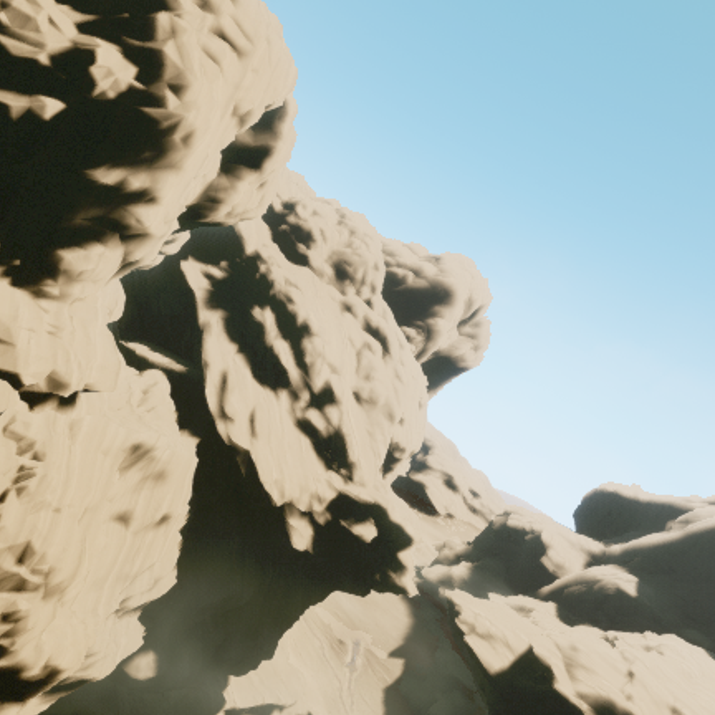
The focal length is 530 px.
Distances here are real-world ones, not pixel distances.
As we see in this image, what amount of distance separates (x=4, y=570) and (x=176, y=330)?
26.7 m

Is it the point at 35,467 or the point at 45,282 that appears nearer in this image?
the point at 35,467

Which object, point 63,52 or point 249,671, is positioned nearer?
point 63,52

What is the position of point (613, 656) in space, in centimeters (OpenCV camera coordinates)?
(2121, 2478, 4052)

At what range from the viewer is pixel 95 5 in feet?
72.3

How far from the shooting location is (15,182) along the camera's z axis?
2093 cm

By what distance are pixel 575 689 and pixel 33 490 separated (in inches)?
1540

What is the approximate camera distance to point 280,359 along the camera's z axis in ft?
137

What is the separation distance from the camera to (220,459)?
1430 inches

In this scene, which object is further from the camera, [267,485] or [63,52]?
[267,485]

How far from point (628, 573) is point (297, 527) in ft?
172

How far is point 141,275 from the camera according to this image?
4674 centimetres

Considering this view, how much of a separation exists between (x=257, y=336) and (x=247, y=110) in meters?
19.1

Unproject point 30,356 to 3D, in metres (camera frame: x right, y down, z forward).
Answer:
(-12.26, 0.09, 20.49)

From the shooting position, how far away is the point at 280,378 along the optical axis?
42018mm

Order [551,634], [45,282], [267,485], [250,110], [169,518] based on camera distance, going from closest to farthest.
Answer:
[45,282], [250,110], [169,518], [267,485], [551,634]

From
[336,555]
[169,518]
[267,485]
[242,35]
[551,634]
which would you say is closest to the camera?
[242,35]

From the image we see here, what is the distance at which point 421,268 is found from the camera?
7033cm

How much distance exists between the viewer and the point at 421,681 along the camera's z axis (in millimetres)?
57739

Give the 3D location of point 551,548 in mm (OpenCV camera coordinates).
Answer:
(28163, 27781, 72886)

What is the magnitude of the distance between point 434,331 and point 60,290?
2053 inches

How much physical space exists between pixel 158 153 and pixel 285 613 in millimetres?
30170

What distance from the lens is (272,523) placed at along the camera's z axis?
3597 cm
